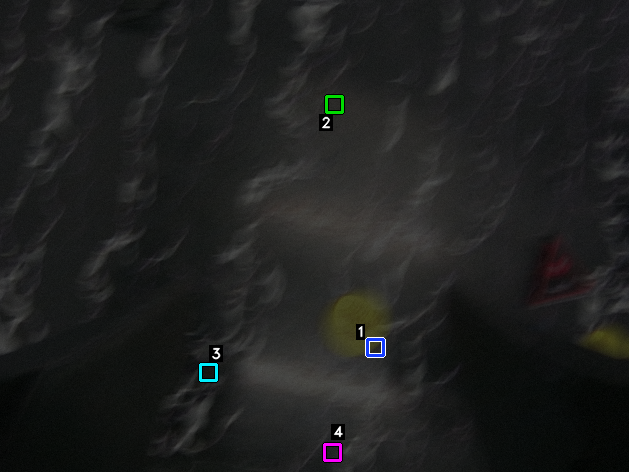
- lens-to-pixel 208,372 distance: 32 centimeters
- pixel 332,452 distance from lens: 33 centimeters
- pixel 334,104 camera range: 35 centimeters
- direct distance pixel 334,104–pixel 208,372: 23 centimeters
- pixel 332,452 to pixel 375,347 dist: 9 centimeters
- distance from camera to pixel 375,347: 34 centimeters
